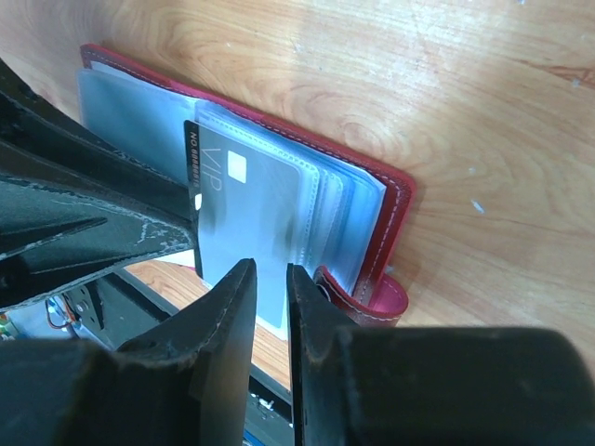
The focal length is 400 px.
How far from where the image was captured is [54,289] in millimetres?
156

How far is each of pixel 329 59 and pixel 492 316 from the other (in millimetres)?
95

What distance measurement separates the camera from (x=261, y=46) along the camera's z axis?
12.8cm

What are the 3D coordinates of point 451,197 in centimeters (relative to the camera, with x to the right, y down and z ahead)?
(4.4, -0.7, 11.6)

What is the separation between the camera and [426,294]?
5.48 inches

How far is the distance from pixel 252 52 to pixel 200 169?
0.046 m

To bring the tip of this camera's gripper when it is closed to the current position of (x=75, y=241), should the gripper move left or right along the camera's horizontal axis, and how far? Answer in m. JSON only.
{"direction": "left", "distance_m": 0.076}

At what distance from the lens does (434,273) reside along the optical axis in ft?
0.436

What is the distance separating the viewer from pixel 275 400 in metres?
0.261

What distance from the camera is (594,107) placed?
8.7 centimetres

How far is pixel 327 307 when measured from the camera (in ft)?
0.317

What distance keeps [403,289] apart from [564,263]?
0.166 ft

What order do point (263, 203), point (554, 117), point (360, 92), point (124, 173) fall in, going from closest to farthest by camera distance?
point (554, 117)
point (360, 92)
point (263, 203)
point (124, 173)

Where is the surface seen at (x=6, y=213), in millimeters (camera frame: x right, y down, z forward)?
(-104, -3, 138)

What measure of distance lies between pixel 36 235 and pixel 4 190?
0.020 meters

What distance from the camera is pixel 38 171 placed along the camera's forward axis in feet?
0.428

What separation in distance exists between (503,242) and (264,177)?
0.075m

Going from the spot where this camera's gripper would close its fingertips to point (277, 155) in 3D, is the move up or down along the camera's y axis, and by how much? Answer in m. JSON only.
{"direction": "up", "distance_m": 0.039}

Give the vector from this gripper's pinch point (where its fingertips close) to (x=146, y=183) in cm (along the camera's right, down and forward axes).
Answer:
(-5.3, -3.4, 1.6)

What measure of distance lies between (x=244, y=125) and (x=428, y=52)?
61 millimetres

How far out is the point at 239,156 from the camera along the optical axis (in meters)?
0.135

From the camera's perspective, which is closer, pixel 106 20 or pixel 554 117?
pixel 554 117

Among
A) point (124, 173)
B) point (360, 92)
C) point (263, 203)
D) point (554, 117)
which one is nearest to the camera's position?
point (554, 117)

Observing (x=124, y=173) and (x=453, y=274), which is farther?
(x=124, y=173)

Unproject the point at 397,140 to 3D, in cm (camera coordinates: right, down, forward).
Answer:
(2.9, -2.4, 11.7)

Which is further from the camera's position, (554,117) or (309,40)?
(309,40)

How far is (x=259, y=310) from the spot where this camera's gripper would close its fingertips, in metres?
0.032
